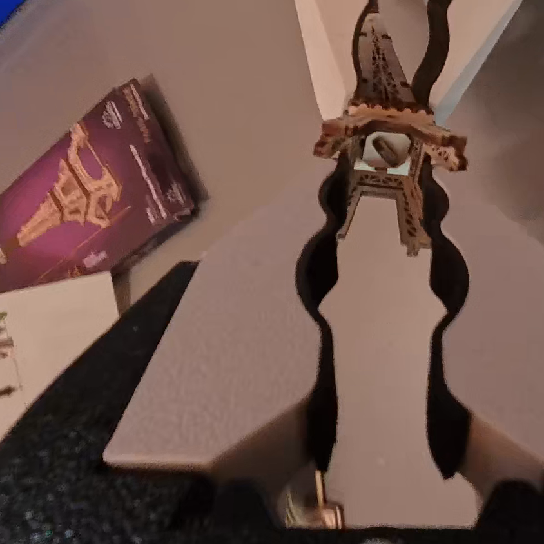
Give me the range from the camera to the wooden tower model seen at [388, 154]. The wooden tower model seen at [388, 154] sits about 14.3 centimetres away.
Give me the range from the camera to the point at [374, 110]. The point at [374, 110] sits about 13.7 centimetres away.
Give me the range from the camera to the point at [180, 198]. The point at [180, 198] sits about 31.9 centimetres away.
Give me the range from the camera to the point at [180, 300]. The point at [180, 300] sits about 9.4 centimetres away.
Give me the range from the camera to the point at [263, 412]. The point at [263, 412] sits about 7.3 centimetres away.
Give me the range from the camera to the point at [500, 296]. The point at [500, 296] sits about 8.3 centimetres away.
